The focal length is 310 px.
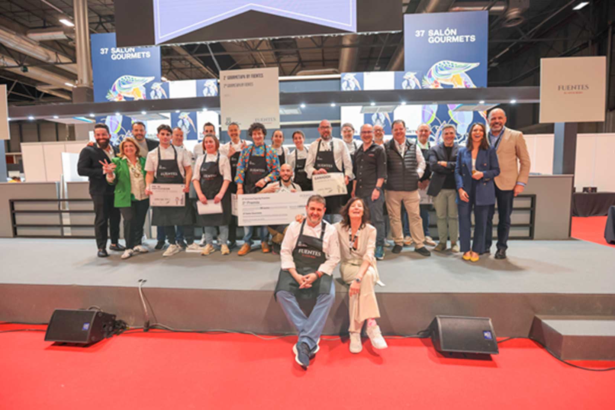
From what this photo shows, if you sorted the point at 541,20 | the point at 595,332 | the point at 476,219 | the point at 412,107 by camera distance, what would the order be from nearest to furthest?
1. the point at 595,332
2. the point at 476,219
3. the point at 412,107
4. the point at 541,20

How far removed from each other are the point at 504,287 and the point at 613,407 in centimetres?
93

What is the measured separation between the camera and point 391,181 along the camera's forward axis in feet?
11.4

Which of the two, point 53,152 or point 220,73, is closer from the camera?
point 220,73

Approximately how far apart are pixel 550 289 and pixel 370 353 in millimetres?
1537

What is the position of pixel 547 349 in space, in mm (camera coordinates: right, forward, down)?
(1737, 2244, 1045)

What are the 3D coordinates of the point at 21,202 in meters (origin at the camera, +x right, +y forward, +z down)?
(-4.58, 4.96, -0.05)

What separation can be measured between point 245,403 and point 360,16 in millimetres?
3888

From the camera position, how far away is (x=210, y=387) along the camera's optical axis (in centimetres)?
191

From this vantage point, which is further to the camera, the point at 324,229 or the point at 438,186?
the point at 438,186

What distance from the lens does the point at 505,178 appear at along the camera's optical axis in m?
3.09

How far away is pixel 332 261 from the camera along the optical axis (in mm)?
2447

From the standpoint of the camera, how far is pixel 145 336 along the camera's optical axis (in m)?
2.55

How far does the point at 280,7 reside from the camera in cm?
366

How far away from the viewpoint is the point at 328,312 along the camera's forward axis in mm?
2295

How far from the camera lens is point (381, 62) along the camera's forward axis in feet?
44.8

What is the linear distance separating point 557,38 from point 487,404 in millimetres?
11884

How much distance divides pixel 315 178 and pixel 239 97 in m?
1.26

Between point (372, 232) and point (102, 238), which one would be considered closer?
point (372, 232)

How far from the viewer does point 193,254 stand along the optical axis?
3.61 metres

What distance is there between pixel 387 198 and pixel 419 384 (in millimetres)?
2078

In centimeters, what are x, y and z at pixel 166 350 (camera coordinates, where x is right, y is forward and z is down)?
(-106, 233, 109)

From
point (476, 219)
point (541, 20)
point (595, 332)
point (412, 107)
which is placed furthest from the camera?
point (541, 20)
